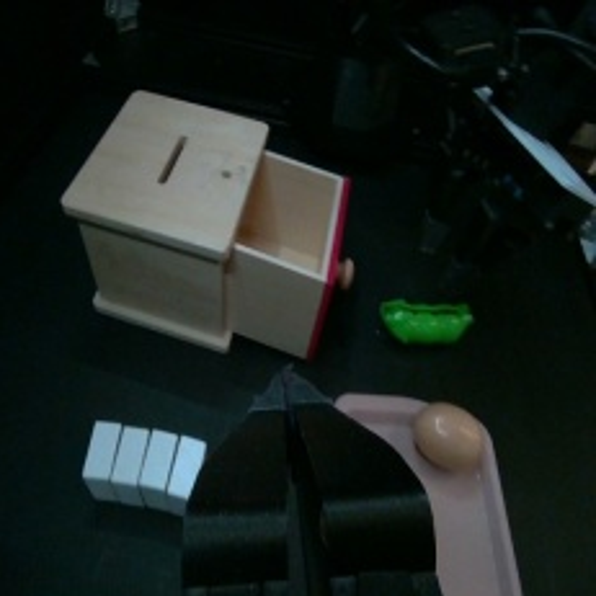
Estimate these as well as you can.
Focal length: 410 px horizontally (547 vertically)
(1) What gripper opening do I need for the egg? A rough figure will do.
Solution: ~0.05m
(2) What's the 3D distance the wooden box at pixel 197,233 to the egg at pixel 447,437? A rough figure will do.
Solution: ~0.24m
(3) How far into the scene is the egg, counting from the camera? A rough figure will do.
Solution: ~0.33m
